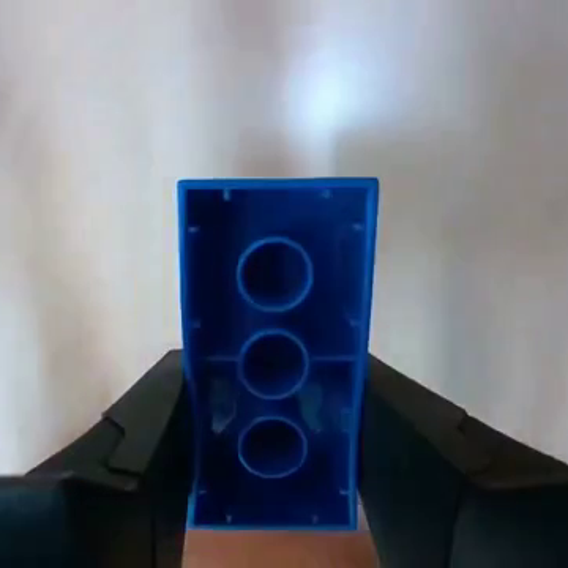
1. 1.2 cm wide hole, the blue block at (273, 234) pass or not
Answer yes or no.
no
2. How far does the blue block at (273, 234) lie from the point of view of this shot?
8.3 cm
